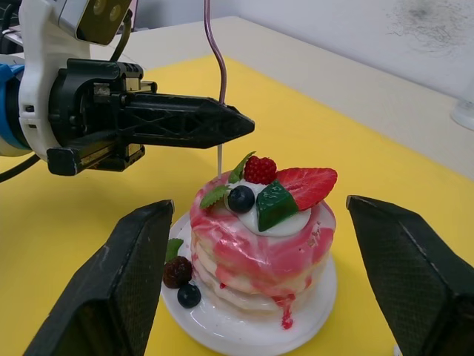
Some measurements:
In real life, the one that is shorter in length out of the cake and the raspberry is the raspberry.
For the strawberry near 309,185 to end up where the raspberry near 261,170 is, the camera-frame move is 2.6 centimetres to the left, 0.8 centimetres up and 0.5 centimetres forward.
For the strawberry near 309,185 to end up where the cake near 264,222 is, the camera-frame move is 2.6 centimetres to the left, 1.9 centimetres down and 1.1 centimetres back.
